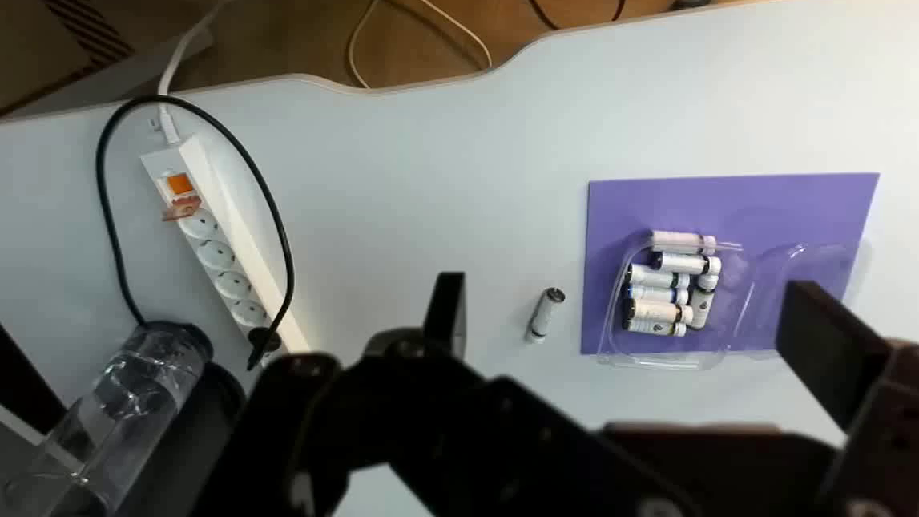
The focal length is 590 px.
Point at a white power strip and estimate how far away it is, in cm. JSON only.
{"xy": [179, 169], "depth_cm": 60.3}
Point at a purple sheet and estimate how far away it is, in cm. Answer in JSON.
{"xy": [792, 215], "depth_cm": 68.3}
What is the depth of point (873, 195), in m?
0.673
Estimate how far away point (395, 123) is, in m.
0.622
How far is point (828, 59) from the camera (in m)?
0.595
